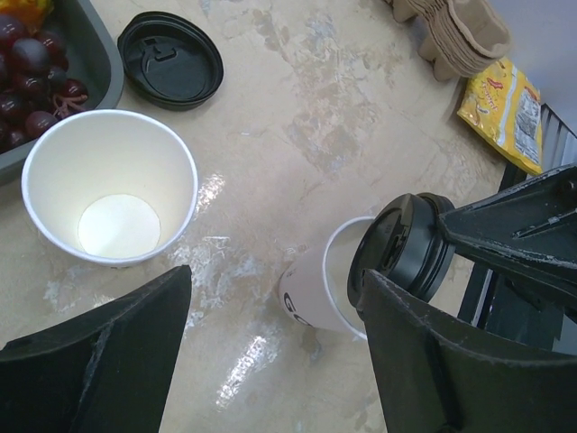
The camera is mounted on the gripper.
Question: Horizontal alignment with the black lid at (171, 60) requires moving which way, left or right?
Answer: I'd say left.

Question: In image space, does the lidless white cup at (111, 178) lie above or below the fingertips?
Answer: In the photo, the lidless white cup at (111, 178) is above the fingertips.

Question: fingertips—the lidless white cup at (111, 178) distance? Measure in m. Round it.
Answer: The fingertips are 0.18 m from the lidless white cup at (111, 178).

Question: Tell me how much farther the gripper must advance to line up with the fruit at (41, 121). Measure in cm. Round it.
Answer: 13 cm more.

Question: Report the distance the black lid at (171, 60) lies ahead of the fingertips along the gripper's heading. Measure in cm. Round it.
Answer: I'd say 25 cm.

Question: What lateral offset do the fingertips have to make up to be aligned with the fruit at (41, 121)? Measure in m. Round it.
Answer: Maybe 0.17 m to the left.

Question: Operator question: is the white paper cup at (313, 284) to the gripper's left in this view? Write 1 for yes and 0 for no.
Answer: 0

